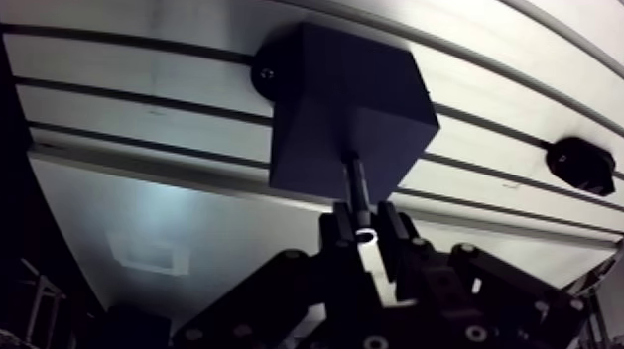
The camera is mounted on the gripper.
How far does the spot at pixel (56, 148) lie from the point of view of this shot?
287 millimeters
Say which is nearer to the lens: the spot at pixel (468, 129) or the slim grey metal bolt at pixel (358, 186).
the slim grey metal bolt at pixel (358, 186)
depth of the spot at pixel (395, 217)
159 millimeters
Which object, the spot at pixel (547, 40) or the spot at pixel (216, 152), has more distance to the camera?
the spot at pixel (216, 152)
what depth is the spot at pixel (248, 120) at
278 millimeters
